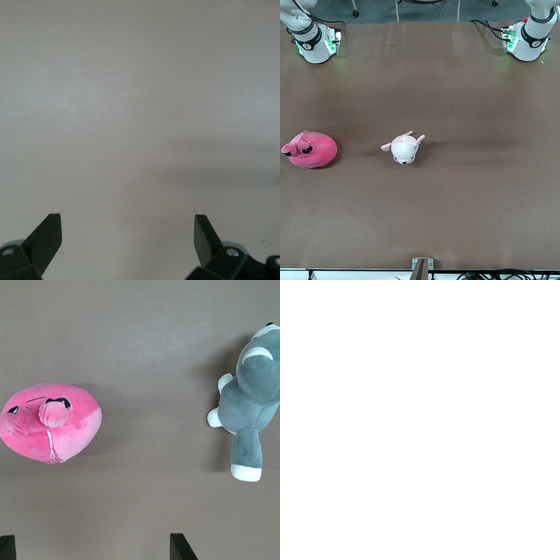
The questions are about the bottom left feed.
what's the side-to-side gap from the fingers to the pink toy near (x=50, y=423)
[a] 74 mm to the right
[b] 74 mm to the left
b
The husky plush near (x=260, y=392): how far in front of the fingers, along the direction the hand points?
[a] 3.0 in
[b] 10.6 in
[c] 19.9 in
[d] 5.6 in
b
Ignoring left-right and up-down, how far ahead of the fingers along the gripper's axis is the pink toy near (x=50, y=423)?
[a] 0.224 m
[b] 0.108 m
a
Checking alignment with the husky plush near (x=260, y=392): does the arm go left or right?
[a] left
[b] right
b
